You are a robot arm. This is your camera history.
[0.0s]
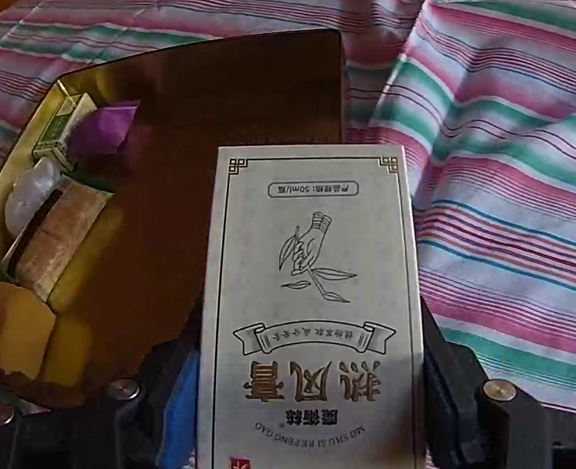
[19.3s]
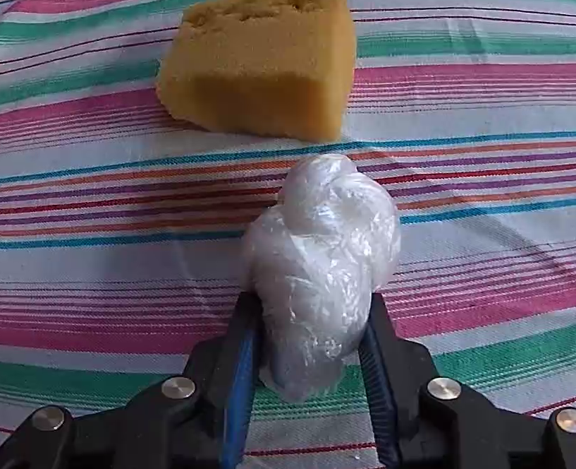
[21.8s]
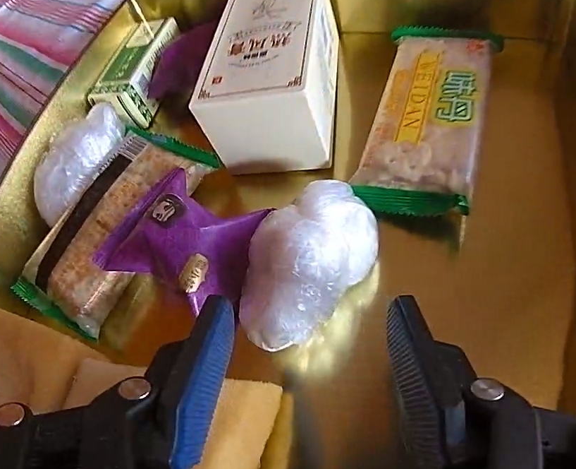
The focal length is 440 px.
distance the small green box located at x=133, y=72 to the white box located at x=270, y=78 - 11.1 cm.
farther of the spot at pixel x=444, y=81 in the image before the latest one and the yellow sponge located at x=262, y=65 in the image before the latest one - The spot at pixel x=444, y=81 in the image before the latest one.
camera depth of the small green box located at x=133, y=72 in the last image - 23.0 cm.
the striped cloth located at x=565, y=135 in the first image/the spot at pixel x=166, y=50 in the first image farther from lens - The spot at pixel x=166, y=50 in the first image.
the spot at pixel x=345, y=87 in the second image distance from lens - 14.3 cm.
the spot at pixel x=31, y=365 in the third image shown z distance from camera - 13.8 cm.
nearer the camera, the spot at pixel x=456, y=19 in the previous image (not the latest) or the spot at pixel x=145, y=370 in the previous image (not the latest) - The spot at pixel x=145, y=370 in the previous image (not the latest).
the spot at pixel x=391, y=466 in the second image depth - 7.0 cm.
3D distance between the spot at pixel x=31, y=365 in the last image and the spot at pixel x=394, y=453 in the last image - 13.8 cm.
